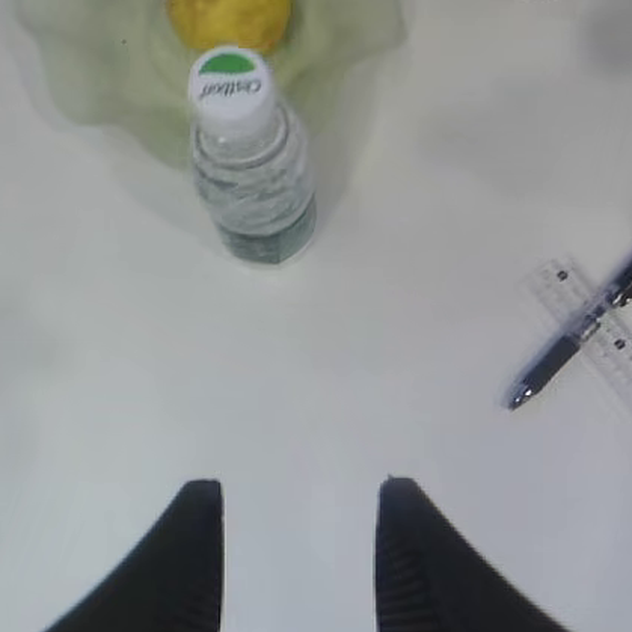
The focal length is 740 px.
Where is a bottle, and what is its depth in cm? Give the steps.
Pixel: (251, 169)
Edge pixels: (193, 162), (307, 147)
Size in pixels = sqrt((307 - 193)^2 + (162 - 147)^2) = 115 px
Actual size: about 5.2 cm
Depth = focal length * actual size / size in pixels = 740 * 5.2 / 115 = 33.5 cm
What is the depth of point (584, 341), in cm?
43.2
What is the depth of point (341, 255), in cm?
45.1
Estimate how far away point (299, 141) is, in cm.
33.7
